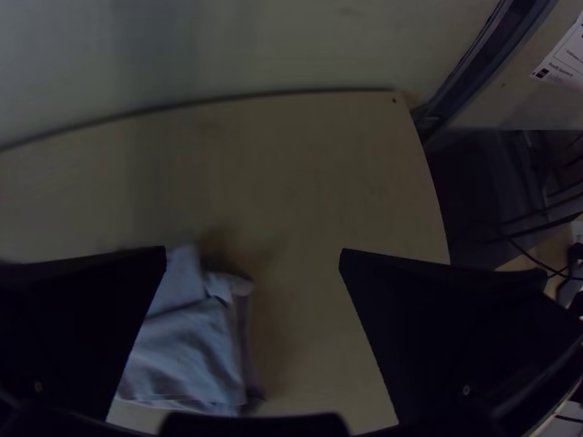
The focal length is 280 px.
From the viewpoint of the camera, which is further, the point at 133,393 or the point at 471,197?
the point at 471,197

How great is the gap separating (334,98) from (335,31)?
0.370 ft

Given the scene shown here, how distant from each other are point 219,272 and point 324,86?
12.03 inches

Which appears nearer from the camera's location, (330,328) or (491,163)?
(330,328)

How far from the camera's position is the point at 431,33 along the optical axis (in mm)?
290

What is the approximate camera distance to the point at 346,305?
1.071ft

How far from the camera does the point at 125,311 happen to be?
72mm

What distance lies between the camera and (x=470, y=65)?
351 mm

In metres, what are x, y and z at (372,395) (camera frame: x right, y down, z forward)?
(0.114, 0.237, 0.306)

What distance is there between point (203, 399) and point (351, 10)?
47.5cm

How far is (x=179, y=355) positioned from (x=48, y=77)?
39.6 centimetres

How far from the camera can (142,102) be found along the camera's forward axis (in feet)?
1.122

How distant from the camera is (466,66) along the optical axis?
354mm

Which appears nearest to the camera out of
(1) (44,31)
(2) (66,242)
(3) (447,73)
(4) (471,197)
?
(1) (44,31)

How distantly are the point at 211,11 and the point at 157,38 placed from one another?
0.240ft

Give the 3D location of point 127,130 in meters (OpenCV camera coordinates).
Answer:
(-0.237, -0.125, 0.339)

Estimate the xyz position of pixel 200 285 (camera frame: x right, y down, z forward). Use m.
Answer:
(-0.094, 0.073, 0.278)

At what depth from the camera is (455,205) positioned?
0.607m

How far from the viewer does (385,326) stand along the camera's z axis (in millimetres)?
82

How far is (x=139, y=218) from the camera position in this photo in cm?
31.8

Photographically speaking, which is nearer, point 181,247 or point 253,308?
point 181,247

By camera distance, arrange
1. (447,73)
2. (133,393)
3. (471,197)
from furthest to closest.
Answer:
(471,197) > (447,73) > (133,393)

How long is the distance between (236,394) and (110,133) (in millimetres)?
390
